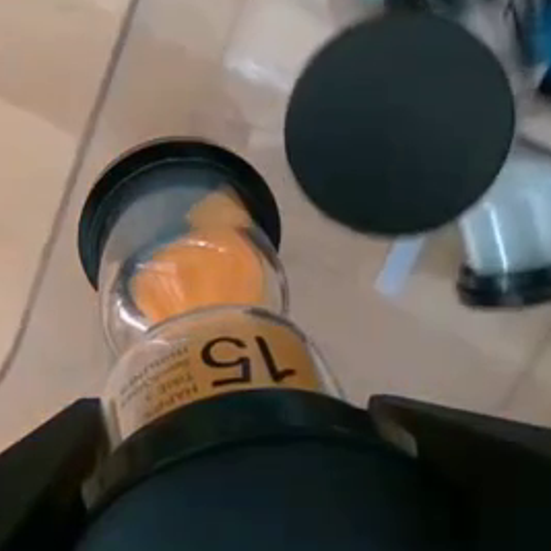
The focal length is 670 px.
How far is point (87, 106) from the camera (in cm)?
25.7
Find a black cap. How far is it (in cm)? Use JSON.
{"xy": [403, 104], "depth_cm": 13.8}
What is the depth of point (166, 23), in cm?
24.4
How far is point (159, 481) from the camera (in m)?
0.067
